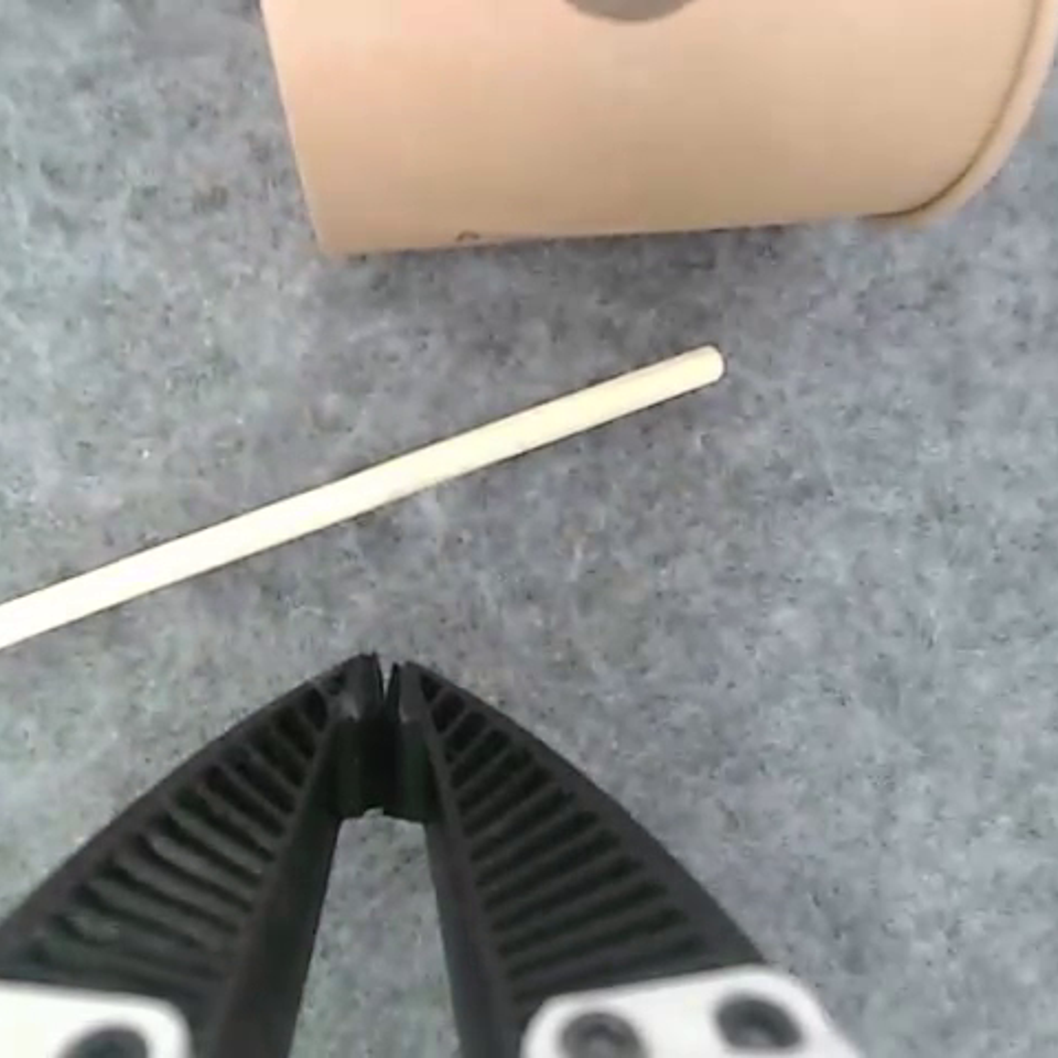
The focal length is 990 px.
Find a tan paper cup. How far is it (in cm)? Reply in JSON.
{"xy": [452, 122], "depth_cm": 11.7}
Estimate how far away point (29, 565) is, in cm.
14.7
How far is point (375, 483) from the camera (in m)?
0.15
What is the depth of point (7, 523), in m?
0.15
